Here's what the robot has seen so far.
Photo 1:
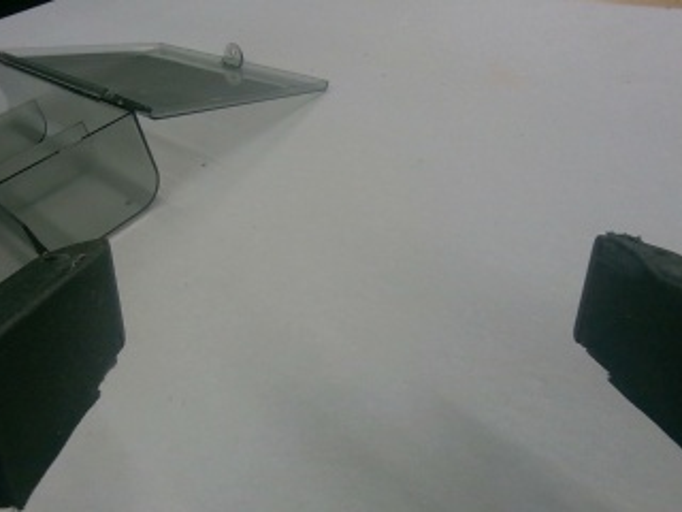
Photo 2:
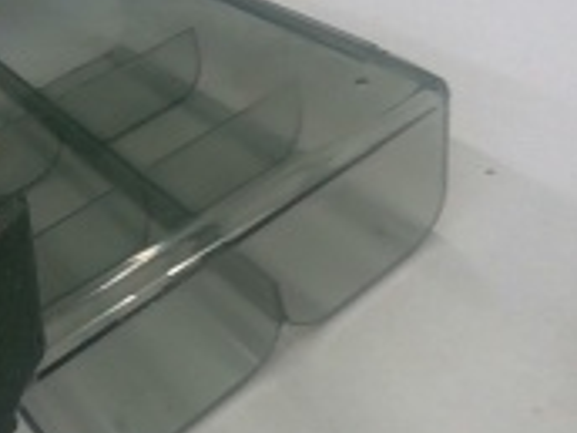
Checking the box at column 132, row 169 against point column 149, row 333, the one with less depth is point column 149, row 333.
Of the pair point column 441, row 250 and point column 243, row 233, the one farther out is point column 441, row 250.
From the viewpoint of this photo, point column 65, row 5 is 11.5 inches away.
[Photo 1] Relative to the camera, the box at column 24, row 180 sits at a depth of 6.4 inches.
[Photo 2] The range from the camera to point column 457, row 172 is 9.0 inches.
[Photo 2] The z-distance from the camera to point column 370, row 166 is 6.7 inches.
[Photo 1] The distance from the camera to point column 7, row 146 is 10.7 inches.
